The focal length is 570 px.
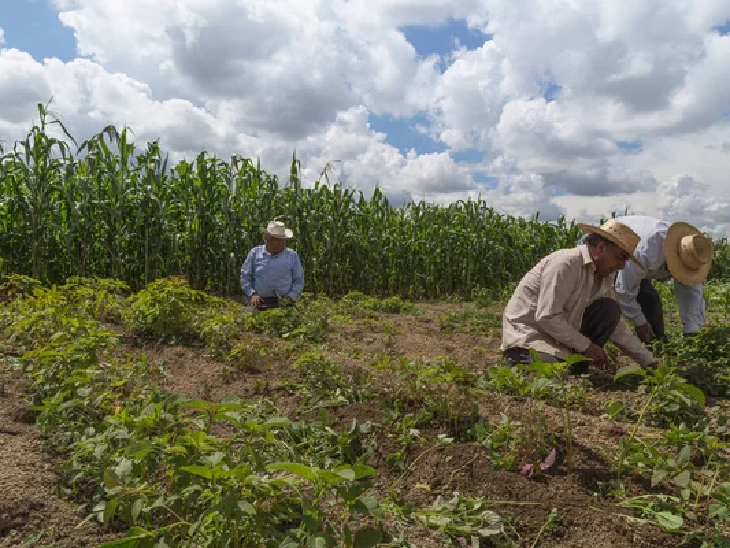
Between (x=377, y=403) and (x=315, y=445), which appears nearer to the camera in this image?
(x=315, y=445)

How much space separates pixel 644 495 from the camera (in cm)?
223

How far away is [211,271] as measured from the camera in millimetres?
8808

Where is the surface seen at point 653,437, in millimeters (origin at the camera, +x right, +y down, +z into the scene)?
(1494, 846, 2987)

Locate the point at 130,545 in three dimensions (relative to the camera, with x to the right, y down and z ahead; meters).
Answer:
(-0.59, 0.68, 1.43)

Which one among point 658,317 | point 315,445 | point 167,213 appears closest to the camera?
point 315,445

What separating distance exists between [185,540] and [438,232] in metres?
10.4

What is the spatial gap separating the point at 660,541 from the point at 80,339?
114 inches

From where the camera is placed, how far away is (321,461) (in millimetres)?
2433

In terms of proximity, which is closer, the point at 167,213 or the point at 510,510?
the point at 510,510

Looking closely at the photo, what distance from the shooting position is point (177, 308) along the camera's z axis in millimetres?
4466

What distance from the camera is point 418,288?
1185 cm

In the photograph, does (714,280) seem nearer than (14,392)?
No

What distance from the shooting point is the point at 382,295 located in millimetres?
11335

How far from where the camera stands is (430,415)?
2.80 m

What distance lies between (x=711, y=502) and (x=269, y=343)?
3055 mm

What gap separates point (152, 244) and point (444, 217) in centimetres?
621

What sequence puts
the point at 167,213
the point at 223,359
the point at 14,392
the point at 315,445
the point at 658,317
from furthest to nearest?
the point at 167,213
the point at 658,317
the point at 223,359
the point at 14,392
the point at 315,445

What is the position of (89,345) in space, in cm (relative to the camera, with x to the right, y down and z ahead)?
(-139, 36, 287)

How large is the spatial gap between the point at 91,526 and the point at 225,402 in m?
0.58

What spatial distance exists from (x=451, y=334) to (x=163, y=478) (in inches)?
185

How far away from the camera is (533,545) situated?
1.96 meters

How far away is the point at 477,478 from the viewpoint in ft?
7.78
